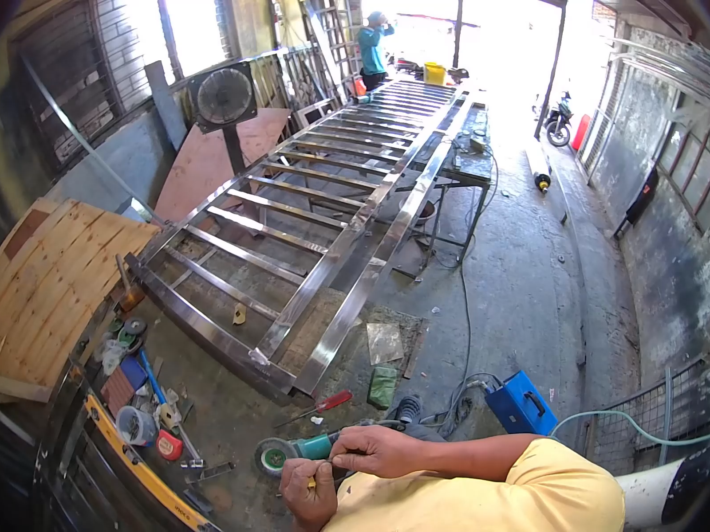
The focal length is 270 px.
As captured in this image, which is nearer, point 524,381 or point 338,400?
point 338,400

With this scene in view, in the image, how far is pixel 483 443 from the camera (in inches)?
11.64

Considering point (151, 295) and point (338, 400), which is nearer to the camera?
point (338, 400)

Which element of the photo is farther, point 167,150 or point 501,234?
point 501,234

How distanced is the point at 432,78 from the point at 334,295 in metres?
2.434

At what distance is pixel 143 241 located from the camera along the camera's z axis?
1.422 metres

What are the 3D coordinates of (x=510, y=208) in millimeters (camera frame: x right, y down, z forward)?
(1389, -501, 2118)

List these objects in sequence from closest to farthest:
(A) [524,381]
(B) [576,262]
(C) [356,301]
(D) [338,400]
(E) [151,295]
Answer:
(D) [338,400], (C) [356,301], (E) [151,295], (A) [524,381], (B) [576,262]

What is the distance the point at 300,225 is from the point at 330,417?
159.2 centimetres

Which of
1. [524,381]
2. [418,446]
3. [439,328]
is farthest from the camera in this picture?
[439,328]

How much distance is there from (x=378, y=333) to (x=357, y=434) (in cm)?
42.8

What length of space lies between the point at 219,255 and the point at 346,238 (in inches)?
18.50

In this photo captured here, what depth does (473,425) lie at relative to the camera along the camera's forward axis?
1124 mm

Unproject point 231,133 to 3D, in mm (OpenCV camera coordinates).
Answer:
(-774, -816, 1431)

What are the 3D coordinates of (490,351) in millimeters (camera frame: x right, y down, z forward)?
(770, 499, 1378)

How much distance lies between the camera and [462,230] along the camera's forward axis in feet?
6.390

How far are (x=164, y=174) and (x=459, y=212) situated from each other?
225.9 centimetres

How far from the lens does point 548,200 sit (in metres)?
2.254

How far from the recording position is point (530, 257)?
1766 millimetres

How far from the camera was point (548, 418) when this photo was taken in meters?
0.904

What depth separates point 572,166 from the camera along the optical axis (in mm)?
2663

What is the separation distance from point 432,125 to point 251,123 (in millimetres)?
1510

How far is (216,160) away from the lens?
179.3 cm
